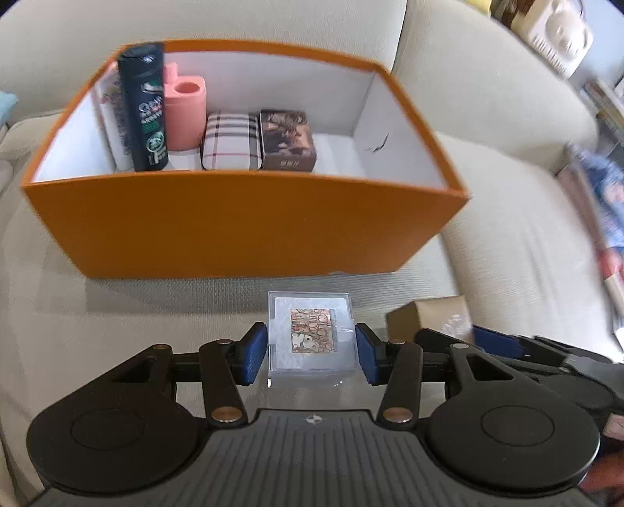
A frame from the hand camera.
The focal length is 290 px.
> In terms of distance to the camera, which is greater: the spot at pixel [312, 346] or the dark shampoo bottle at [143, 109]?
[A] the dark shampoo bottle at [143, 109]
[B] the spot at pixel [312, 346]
A
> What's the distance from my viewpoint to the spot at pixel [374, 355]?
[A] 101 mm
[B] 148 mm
A
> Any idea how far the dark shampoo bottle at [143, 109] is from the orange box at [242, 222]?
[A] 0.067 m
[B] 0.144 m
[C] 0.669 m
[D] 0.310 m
B
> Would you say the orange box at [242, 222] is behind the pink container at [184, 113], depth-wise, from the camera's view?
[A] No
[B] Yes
A
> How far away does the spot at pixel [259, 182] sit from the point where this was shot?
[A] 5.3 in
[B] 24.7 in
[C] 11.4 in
A
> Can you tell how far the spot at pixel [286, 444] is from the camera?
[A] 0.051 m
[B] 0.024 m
A
